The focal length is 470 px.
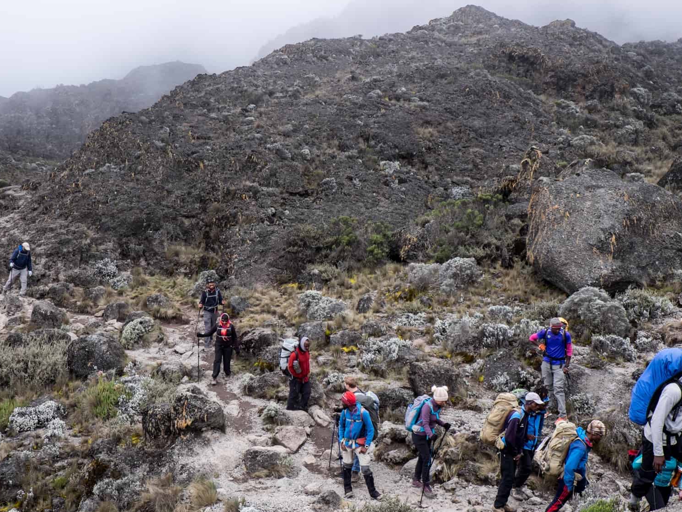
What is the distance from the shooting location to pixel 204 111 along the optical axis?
2519 cm

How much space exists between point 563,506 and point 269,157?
1858 cm

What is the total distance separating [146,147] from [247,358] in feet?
46.9

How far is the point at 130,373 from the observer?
9.82 meters

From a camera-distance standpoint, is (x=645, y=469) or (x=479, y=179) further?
(x=479, y=179)

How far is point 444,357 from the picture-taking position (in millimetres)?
9806

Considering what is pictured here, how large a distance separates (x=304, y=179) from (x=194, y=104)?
954cm

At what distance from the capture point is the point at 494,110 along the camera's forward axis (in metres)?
26.6

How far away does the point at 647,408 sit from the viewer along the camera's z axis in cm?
421

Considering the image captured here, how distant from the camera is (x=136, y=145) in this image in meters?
21.3

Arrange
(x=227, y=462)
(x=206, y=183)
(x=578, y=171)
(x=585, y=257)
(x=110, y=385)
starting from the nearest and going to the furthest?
(x=227, y=462) < (x=110, y=385) < (x=585, y=257) < (x=578, y=171) < (x=206, y=183)

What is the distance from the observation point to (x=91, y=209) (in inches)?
737

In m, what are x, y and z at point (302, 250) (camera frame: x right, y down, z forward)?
(-1.35, -0.20, 16.76)

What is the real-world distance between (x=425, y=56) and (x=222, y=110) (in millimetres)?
17469

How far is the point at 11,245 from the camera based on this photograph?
1741 cm

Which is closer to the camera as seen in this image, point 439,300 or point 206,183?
point 439,300

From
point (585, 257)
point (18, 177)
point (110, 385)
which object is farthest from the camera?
point (18, 177)

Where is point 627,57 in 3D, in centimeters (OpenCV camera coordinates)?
(2246, -1553, 3586)

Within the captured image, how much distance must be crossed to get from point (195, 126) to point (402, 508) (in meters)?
22.0

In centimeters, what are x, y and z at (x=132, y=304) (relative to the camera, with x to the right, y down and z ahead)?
(-616, 143, 1418)

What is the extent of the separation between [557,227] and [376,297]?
5301 millimetres

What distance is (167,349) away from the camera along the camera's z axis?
37.9 ft

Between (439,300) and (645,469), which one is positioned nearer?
(645,469)
